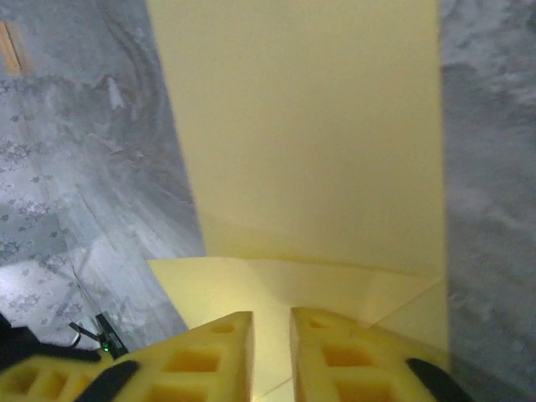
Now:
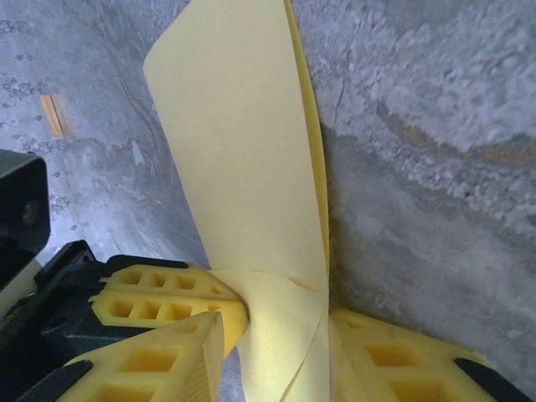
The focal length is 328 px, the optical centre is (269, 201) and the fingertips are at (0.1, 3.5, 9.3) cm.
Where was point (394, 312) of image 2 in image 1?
[478, 315]
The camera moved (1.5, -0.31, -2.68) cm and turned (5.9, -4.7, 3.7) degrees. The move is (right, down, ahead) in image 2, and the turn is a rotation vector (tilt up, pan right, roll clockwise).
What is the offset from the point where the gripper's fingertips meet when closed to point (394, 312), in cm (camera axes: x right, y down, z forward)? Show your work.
Same point in image 1: (478, 315)
Lens distortion: small
Without the rotation = (478, 315) rotated by (-5.9, 4.7, -3.7) degrees = (537, 346)
Disparity in x = 537 - 394 = 143 px
Pixels from centre = 537 - 269 = 268 px
Depth = (focal length · move right - pixels from centre · move ahead) / disparity = (328 · 1.5 - 268 · (-2.68)) / 143 = (492 - (-718.24)) / 143 = 1210.24 / 143 = 8.5 cm
Right of the camera = (x - centre x) · depth / focal length = (394 - 269) · 8.5 / 328 = 3.2 cm
Down from the camera = (y - centre y) · depth / focal length = (312 - 201) · 8.5 / 328 = 2.9 cm
Offset = (right, down, depth) - fingertips = (3.2, 2.9, 8.5) - (0.1, 3.5, 9.3) = (3.1, -0.6, -0.8) cm
If I closed now, would that point be between the fingertips? maybe
